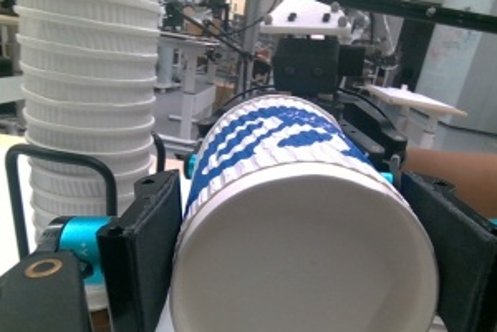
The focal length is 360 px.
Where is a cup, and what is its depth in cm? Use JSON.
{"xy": [303, 274], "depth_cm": 7.8}
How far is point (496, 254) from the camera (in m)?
0.069
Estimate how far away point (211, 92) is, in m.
3.202
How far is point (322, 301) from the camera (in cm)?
7.9
